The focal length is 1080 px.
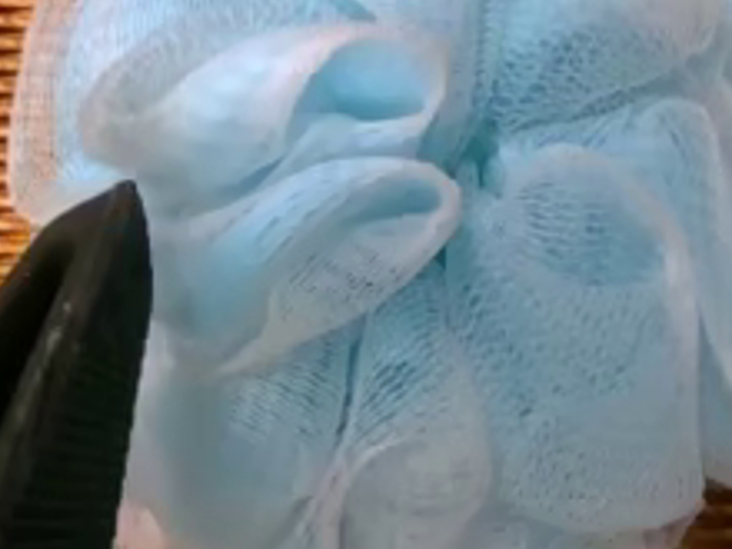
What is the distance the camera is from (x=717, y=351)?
14.5 cm

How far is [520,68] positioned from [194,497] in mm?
73

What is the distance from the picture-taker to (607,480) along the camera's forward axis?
5.75 inches

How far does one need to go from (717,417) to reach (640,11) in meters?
0.057

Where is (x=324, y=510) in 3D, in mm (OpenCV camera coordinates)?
(-5, 31, 144)

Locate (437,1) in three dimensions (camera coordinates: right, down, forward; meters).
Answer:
(0.010, -0.037, 0.144)

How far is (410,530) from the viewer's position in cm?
14.5

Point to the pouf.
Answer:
(437, 251)

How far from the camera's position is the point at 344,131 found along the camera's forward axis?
0.458 feet

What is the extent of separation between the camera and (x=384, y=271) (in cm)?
13.8

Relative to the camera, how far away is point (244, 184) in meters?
0.139

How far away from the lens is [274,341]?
0.457ft

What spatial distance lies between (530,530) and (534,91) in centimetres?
6.1

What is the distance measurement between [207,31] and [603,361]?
6.9cm

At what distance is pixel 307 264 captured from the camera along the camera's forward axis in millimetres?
137
